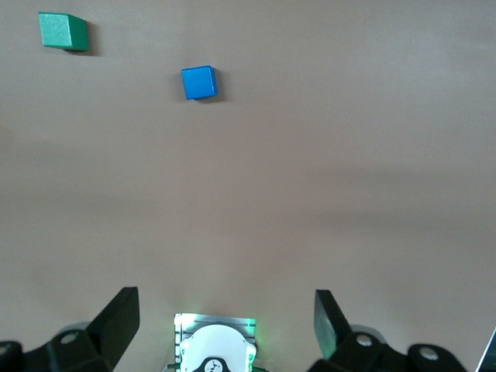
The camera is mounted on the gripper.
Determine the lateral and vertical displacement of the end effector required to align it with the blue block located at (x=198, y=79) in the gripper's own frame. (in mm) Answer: 73 mm left, 201 mm up
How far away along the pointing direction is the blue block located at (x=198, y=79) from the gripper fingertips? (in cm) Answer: about 37.0 cm
